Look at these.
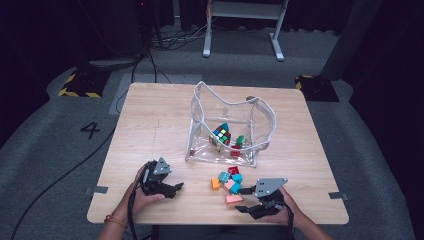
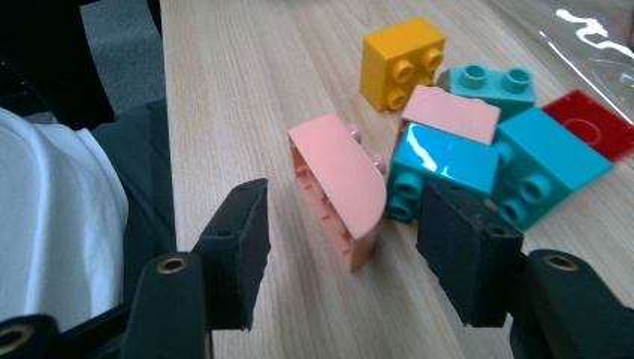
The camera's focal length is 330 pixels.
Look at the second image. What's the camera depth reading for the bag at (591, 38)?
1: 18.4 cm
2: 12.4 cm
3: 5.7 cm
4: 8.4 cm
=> 1
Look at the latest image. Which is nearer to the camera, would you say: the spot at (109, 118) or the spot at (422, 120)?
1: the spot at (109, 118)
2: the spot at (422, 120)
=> 2
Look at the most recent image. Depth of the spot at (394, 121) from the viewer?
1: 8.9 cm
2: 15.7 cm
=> 2
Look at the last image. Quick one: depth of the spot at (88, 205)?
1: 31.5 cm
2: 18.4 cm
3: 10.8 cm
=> 2
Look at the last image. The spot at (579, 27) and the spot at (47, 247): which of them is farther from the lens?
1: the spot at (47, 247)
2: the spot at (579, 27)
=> 2
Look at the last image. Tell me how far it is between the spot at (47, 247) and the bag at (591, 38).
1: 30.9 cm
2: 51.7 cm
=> 1
